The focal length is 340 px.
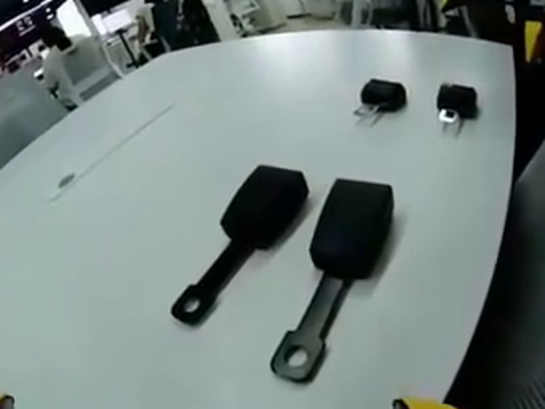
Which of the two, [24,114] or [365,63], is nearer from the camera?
[365,63]

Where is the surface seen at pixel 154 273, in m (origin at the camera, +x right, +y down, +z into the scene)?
(-0.104, 0.062, 0.284)

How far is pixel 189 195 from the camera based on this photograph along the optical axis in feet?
1.190

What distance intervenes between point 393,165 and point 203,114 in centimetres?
33.3

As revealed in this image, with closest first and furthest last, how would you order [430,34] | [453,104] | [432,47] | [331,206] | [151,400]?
[151,400] < [331,206] < [453,104] < [432,47] < [430,34]

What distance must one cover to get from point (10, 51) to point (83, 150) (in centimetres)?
340.6

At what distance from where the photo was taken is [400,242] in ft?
0.804

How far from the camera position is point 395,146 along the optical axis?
335mm

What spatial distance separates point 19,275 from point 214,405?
13.08 inches

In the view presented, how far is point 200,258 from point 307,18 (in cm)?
429.8

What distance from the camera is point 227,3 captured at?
350.1 centimetres

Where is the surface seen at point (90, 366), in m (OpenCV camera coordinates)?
(-0.142, 0.130, 0.220)

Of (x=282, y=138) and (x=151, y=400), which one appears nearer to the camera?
(x=151, y=400)

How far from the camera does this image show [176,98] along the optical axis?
64.8cm

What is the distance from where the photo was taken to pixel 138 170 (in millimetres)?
449

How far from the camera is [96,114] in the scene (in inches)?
31.21

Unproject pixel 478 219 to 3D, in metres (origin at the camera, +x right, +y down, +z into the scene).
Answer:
(0.168, 0.007, 0.238)

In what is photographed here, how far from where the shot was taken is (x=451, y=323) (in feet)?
0.608

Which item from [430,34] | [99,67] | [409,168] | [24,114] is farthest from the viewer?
[99,67]

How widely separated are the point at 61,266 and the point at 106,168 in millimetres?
206

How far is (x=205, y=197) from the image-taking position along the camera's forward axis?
0.352 metres

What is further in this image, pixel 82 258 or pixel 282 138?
pixel 282 138

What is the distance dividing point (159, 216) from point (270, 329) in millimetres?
192
